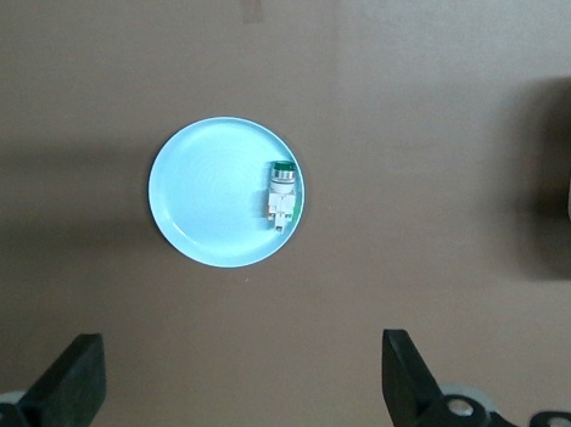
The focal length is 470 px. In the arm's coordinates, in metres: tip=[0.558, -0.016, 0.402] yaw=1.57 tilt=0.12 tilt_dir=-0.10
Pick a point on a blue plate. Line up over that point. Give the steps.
Blue plate: pixel (213, 168)
Spot straight below the gripper: (270, 145)
Offset right in the image ≈ -0.070 m
Offset up in the image ≈ -0.027 m
Image right, in the arm's axes = (cos(yaw), sin(yaw)) = (cos(1.57), sin(1.57)) = (0.001, 1.000)
Image up, in the arm's axes = (-sin(yaw), cos(yaw)) = (-1.000, 0.001)
Move = offset right × image right + offset up × image up = -0.070 × (0.001, 1.000) + (-0.027) × (-1.000, 0.001) = (0.027, -0.070) m
Goal = tip + move = (0.558, -0.016) + (0.027, -0.070) = (0.585, -0.086) m
Length of the move = √(0.027² + (-0.070)²) = 0.075 m
Already lined up (within 0.02 m)? 0.075 ≥ 0.02, so no
